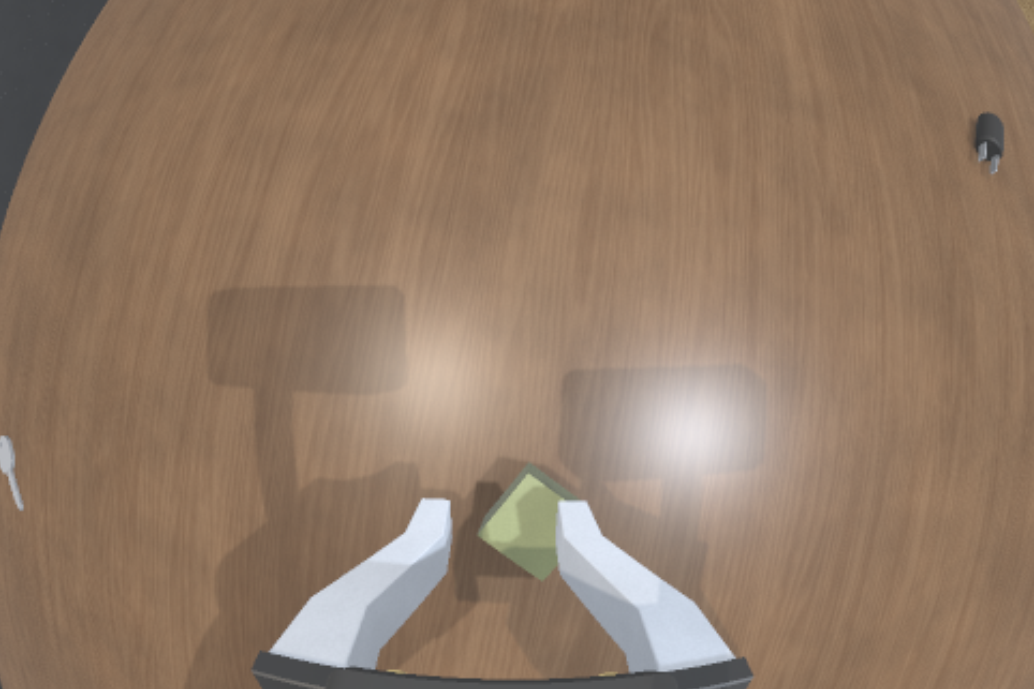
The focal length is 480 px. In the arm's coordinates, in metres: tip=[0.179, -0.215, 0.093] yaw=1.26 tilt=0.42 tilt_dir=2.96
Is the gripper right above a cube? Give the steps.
Cube: pixel (526, 522)
Where the gripper would land: (506, 509)
Offset right in the image ≈ 0.007 m
Offset up in the image ≈ -0.004 m
Image right, in the arm's axes = (cos(yaw), sin(yaw)) = (cos(1.26), sin(1.26)) = (0.306, 0.952)
Image up, in the arm's axes = (-sin(yaw), cos(yaw)) = (-0.952, 0.306)
Move = offset right × image right + offset up × image up = 0.007 × (0.306, 0.952) + (-0.004) × (-0.952, 0.306) = (0.006, 0.005) m
Target = tip + move = (0.179, -0.215) + (0.006, 0.005) = (0.185, -0.210) m
Length of the move = √(0.006² + 0.005²) = 0.008 m
Lined up (within 0.02 m)? 0.008 < 0.02, so yes
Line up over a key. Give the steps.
Key: pixel (9, 466)
Where the gripper would land: (506, 509)
Offset right in the image ≈ -0.333 m
Offset up in the image ≈ -0.040 m (measured in the arm's xy plane; from this camera angle, the point appears above the landing spot)
Image right, in the arm's axes = (cos(yaw), sin(yaw)) = (cos(1.26), sin(1.26)) = (0.306, 0.952)
Image up, in the arm's axes = (-sin(yaw), cos(yaw)) = (-0.952, 0.306)
Move = offset right × image right + offset up × image up = -0.333 × (0.306, 0.952) + (-0.040) × (-0.952, 0.306) = (-0.064, -0.329) m
Target = tip + move = (0.179, -0.215) + (-0.064, -0.329) = (0.115, -0.544) m
Length of the move = √((-0.064)² + (-0.329)²) = 0.335 m
Lined up already (within 0.02 m)? 0.335 ≥ 0.02, so no
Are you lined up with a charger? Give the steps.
Charger: pixel (990, 138)
Where the gripper would land: (506, 509)
Offset right in the image ≈ 0.297 m
Offset up in the image ≈ 0.177 m
Image right, in the arm's axes = (cos(yaw), sin(yaw)) = (cos(1.26), sin(1.26)) = (0.306, 0.952)
Image up, in the arm's axes = (-sin(yaw), cos(yaw)) = (-0.952, 0.306)
Move = offset right × image right + offset up × image up = 0.297 × (0.306, 0.952) + 0.177 × (-0.952, 0.306) = (-0.078, 0.337) m
Target = tip + move = (0.179, -0.215) + (-0.078, 0.337) = (0.101, 0.122) m
Length of the move = √((-0.078)² + 0.337²) = 0.346 m
Lined up (within 0.02 m)? 0.346 ≥ 0.02, so no
